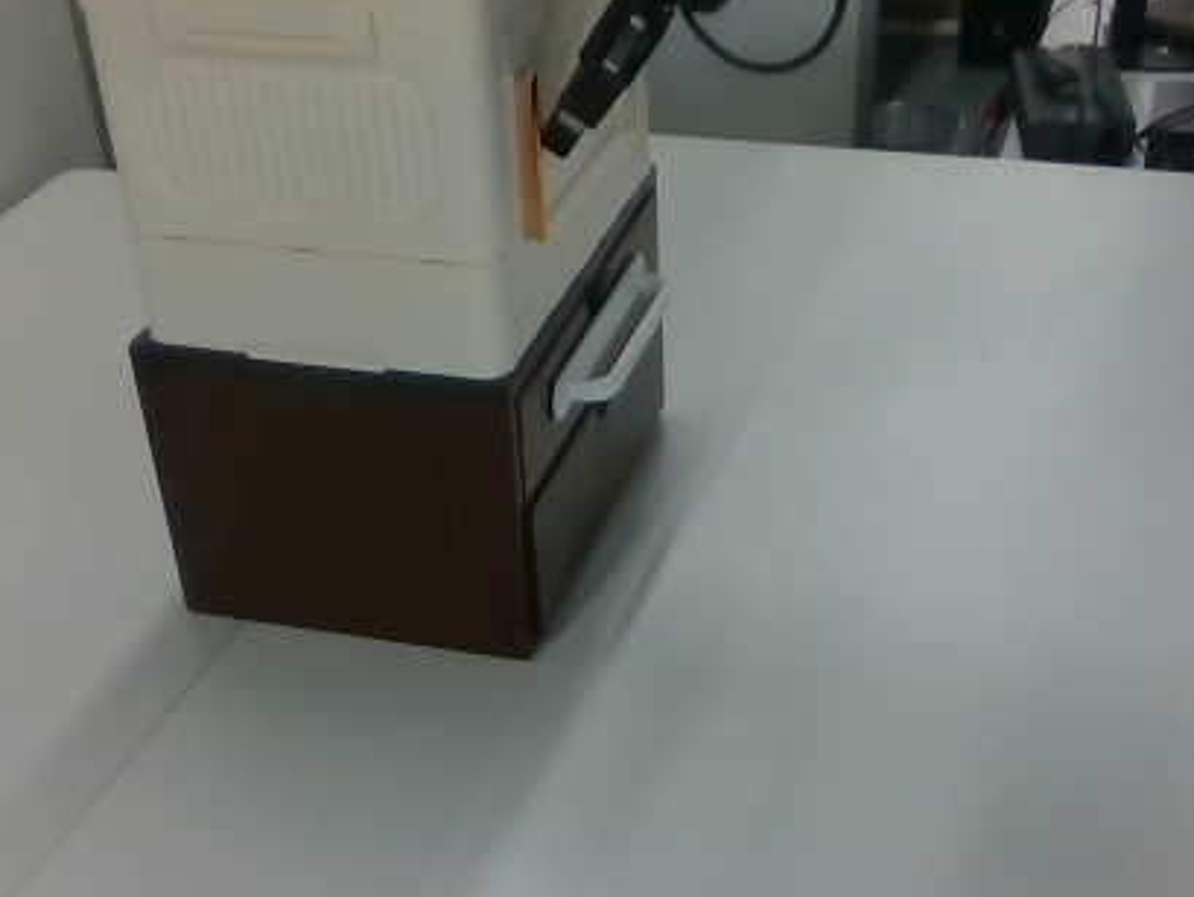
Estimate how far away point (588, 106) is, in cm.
103.1
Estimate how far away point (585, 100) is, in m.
1.030
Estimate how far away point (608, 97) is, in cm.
100.7
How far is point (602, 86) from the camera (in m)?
1.006
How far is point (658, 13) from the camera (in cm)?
98.3
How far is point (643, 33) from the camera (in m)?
0.988
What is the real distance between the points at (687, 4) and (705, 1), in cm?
1.0
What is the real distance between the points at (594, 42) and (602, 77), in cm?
4.3
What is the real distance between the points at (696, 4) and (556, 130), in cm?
12.2
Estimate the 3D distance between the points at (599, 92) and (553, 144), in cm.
7.2
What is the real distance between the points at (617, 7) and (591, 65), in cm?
4.6
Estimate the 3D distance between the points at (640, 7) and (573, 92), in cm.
6.3
